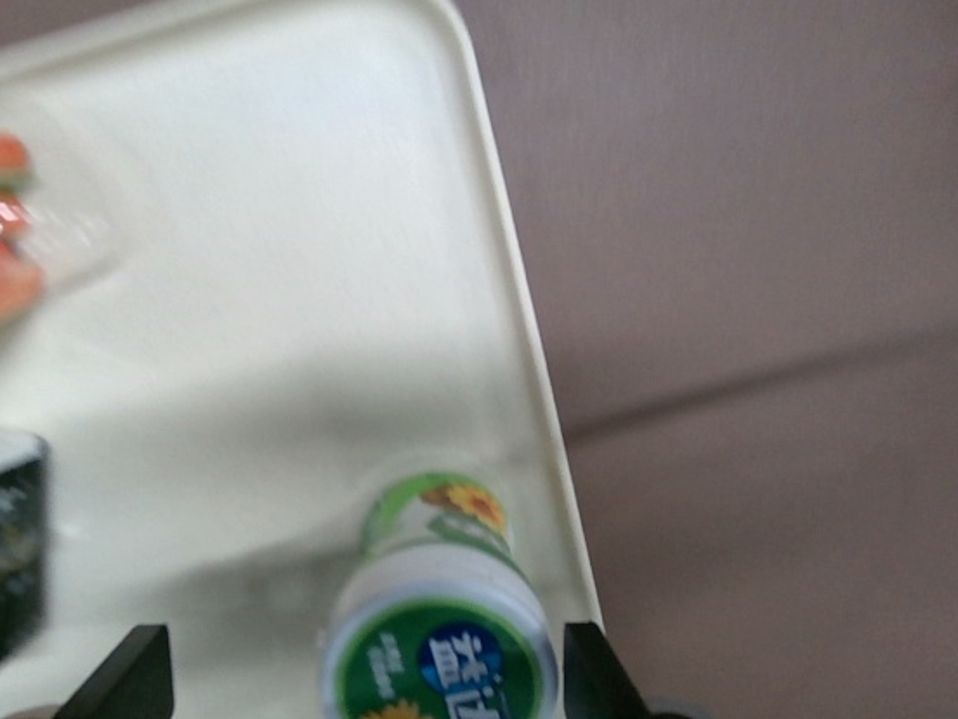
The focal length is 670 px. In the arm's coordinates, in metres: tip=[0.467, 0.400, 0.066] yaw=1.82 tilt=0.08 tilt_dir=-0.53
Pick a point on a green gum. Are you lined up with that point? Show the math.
Green gum: pixel (439, 653)
Where the gripper would land: (373, 630)
Error right in the image ≈ 0.016 m
Error up in the image ≈ 0.000 m
Image right, in the arm's axes = (cos(yaw), sin(yaw)) = (cos(1.82), sin(1.82)) = (-0.247, 0.969)
Image up, in the arm's axes = (-sin(yaw), cos(yaw)) = (-0.969, -0.247)
Move = error right × image right + error up × image up = 0.016 × (-0.247, 0.969) + 0.000 × (-0.969, -0.247) = (-0.004, 0.016) m
New position = tip + move = (0.467, 0.400) + (-0.004, 0.016) = (0.463, 0.416) m
Distance to move = √((-0.004)² + 0.016²) = 0.016 m
Lined up (within 0.02 m)? 0.016 < 0.02, so yes
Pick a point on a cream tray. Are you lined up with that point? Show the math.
Cream tray: pixel (288, 296)
Where the gripper would land: (373, 630)
Error right in the image ≈ -0.033 m
Error up in the image ≈ 0.074 m
Image right, in the arm's axes = (cos(yaw), sin(yaw)) = (cos(1.82), sin(1.82)) = (-0.247, 0.969)
Image up, in the arm's axes = (-sin(yaw), cos(yaw)) = (-0.969, -0.247)
Move = error right × image right + error up × image up = -0.033 × (-0.247, 0.969) + 0.074 × (-0.969, -0.247) = (-0.064, -0.050) m
New position = tip + move = (0.467, 0.400) + (-0.064, -0.050) = (0.403, 0.350) m
Distance to move = √((-0.064)² + (-0.050)²) = 0.081 m
Lined up (within 0.02 m)? 0.081 ≥ 0.02, so no
